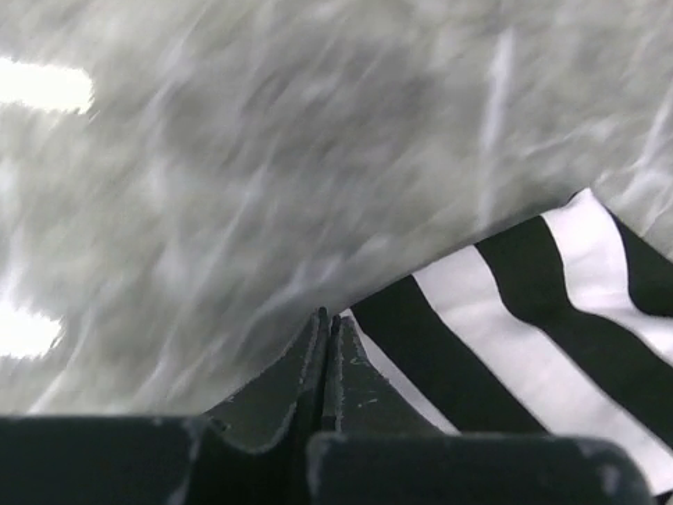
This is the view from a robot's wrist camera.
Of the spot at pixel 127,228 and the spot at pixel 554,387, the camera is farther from the spot at pixel 554,387.
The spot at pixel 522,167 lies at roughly 16.0 centimetres from the camera.
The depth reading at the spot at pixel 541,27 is 15.2 centimetres.
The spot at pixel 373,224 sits 15.1 centimetres from the camera.
